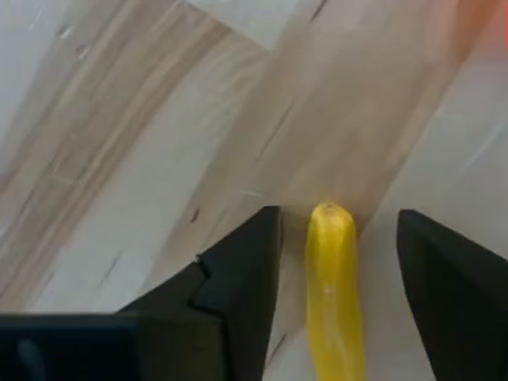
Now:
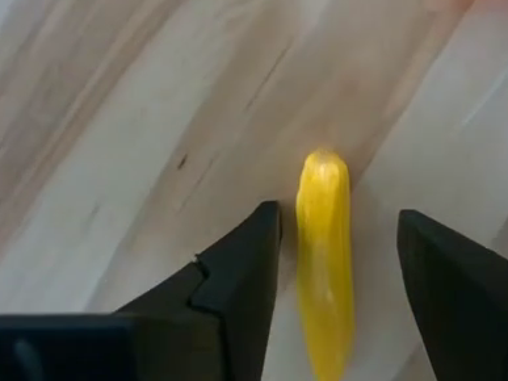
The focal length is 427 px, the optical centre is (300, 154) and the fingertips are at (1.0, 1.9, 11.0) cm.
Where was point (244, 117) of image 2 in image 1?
[253, 171]
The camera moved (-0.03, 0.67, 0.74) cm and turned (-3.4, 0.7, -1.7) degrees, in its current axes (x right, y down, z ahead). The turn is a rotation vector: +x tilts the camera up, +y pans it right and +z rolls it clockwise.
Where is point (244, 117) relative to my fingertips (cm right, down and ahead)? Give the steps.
Same point in image 1: (253, 171)
Lens distortion: small
With the camera's turn undone = (253, 171) rotated by (3.4, -0.7, 1.7) degrees = (248, 144)
Disparity in y = 144 - 117 = 27 px
Pixels from centre = 144 - 154 = -10 px
Depth = (focal length · move down - pixels from centre · move ahead) / disparity = (427 · 0.67 - (-10) · 0.74) / 27 = (286.09 - (-7.4)) / 27 = 293.49 / 27 = 10.9 cm
Right of the camera = (x - centre x) · depth / focal length = (244 - 300) · 10.9 / 427 = -1.4 cm
Down from the camera = (y - centre y) · depth / focal length = (117 - 154) · 10.9 / 427 = -0.9 cm
Offset = (right, down, depth) - fingertips = (-1.4, -0.9, 10.9) - (1.0, 1.9, 11.0) = (-2.4, -2.8, -0.1) cm
Between the fingers? no
